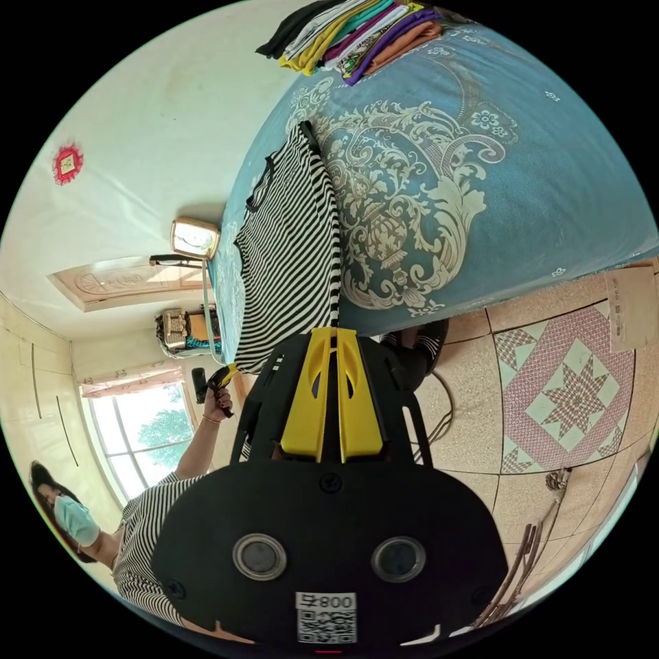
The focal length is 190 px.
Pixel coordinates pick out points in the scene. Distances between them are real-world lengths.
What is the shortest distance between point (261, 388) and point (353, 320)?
0.23m

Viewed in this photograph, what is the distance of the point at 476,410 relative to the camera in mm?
530

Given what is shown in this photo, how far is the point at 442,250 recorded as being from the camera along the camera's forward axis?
0.17m

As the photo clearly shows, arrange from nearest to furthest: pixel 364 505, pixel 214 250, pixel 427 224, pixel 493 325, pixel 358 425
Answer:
pixel 364 505 → pixel 358 425 → pixel 427 224 → pixel 493 325 → pixel 214 250

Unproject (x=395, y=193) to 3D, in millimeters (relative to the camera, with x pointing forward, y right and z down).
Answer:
(194, 82, -174)

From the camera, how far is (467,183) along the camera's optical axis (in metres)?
0.12

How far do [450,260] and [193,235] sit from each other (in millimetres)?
1357

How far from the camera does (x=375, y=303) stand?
25.0 cm

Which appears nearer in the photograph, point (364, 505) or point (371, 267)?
point (364, 505)

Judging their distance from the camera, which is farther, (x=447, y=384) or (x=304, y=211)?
(x=447, y=384)

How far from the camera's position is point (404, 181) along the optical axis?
0.583ft

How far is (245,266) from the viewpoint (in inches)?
25.07

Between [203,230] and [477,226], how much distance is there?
1.32 meters

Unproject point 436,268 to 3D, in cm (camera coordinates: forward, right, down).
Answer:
(17.8, 11.2, -6.9)

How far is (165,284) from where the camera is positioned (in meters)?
1.58

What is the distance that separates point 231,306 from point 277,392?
94.5cm

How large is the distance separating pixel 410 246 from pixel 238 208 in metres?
0.84

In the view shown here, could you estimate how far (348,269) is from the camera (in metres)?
0.27

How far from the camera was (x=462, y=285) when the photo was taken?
0.18m

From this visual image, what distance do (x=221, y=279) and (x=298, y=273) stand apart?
36.50 inches

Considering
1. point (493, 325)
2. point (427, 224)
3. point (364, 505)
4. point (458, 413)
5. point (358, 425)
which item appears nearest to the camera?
point (364, 505)

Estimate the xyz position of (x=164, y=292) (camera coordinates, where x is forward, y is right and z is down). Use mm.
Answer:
(1707, -1913, -481)

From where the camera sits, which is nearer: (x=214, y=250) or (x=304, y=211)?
(x=304, y=211)
